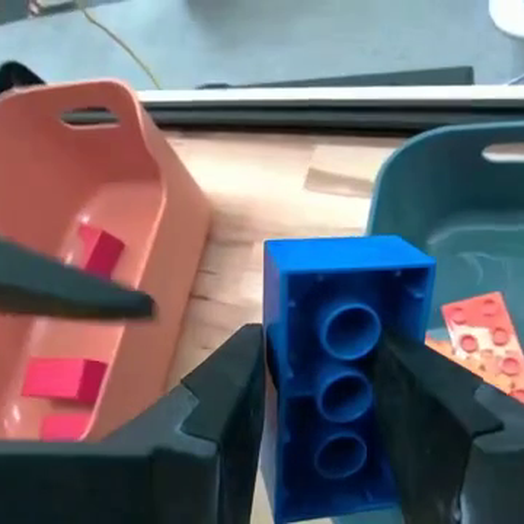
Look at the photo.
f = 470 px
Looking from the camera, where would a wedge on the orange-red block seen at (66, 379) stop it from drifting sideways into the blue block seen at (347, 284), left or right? Right
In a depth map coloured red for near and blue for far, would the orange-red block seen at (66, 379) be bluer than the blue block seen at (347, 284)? Yes
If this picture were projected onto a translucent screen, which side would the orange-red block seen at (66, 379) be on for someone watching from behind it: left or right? Right
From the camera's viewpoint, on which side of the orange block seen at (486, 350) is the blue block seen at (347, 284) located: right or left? Left
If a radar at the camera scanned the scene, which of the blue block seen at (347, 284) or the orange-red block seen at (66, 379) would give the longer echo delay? The orange-red block
